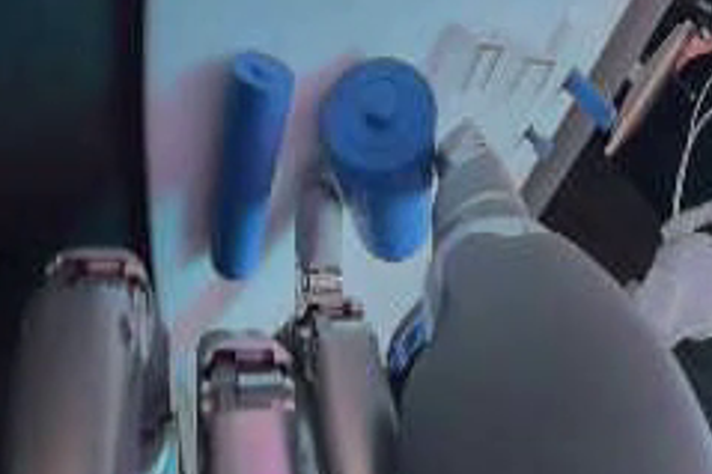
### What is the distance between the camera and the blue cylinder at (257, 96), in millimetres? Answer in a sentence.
Measured from the camera, the blue cylinder at (257, 96) is 85 mm away.

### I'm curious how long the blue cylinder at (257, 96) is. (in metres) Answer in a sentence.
Measured end to end, the blue cylinder at (257, 96) is approximately 0.053 m.

